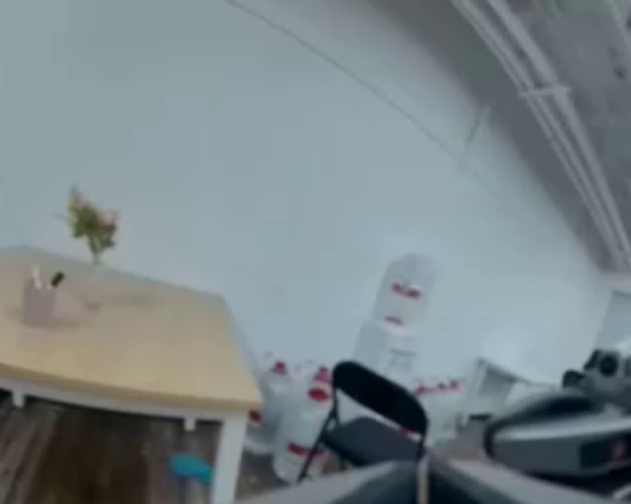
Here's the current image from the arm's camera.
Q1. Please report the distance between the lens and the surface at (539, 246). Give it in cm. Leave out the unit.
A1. 249.7

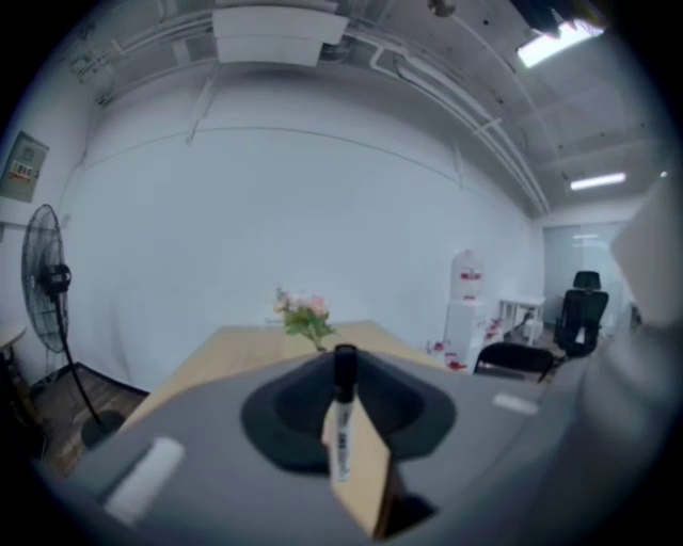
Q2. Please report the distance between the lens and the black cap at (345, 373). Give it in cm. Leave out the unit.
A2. 10.9

